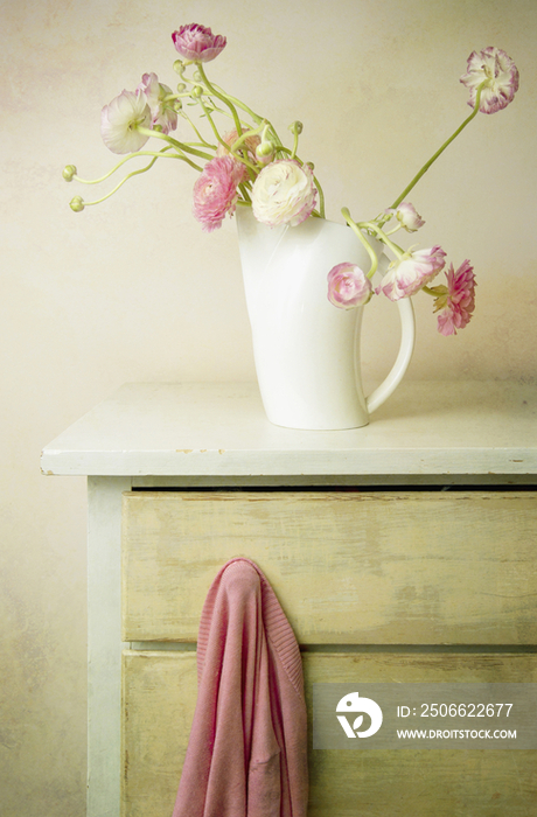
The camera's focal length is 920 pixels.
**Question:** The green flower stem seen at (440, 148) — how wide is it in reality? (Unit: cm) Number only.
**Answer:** 0.4

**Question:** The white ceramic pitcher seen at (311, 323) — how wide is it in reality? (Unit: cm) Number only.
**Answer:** 15.7

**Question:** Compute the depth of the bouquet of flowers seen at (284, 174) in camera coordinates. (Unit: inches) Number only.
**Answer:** 32.6

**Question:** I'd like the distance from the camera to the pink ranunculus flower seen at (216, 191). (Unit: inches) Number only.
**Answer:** 33.6

